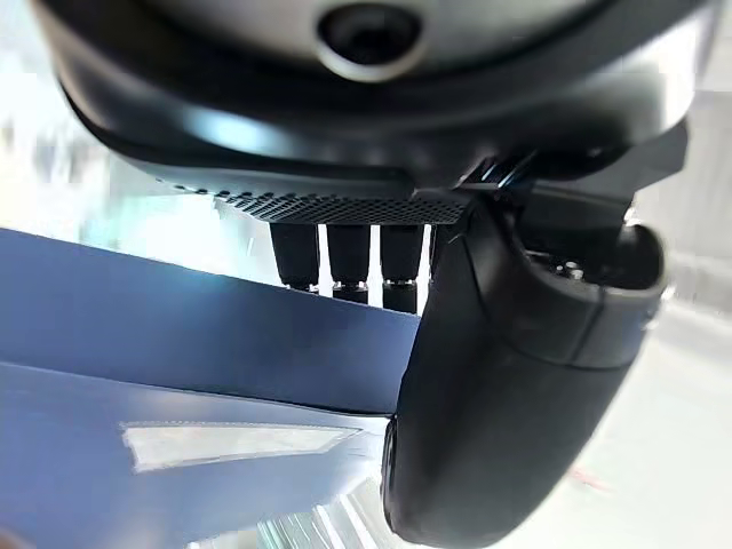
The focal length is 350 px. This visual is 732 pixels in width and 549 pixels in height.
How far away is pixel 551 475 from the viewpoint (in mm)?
68

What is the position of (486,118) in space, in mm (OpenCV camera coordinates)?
(15, -24, 48)

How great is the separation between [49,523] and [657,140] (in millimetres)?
201

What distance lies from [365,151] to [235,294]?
5.1 cm

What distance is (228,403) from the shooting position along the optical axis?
3.36 inches

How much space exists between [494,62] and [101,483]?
15.4cm

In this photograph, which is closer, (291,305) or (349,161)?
(349,161)

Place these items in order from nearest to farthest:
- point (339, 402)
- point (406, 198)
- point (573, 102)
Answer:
point (573, 102), point (406, 198), point (339, 402)

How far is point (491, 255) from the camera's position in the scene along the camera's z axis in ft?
0.18

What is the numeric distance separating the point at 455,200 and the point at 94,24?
0.06 m

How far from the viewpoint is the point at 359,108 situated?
49mm

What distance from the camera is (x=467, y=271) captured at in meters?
0.06

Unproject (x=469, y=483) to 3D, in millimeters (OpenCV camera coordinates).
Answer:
(18, 40, 70)

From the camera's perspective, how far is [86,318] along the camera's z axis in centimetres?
7.3

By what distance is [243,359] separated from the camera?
84 millimetres

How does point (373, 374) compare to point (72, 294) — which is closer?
point (72, 294)

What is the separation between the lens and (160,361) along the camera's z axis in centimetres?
7.9

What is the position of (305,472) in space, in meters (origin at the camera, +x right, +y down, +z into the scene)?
(-0.030, 0.072, 0.135)

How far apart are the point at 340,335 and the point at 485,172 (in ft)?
0.19

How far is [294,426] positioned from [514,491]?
6.0cm

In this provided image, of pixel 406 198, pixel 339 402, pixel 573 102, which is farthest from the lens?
pixel 339 402

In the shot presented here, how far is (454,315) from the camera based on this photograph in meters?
0.06

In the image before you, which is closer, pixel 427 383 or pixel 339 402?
pixel 427 383
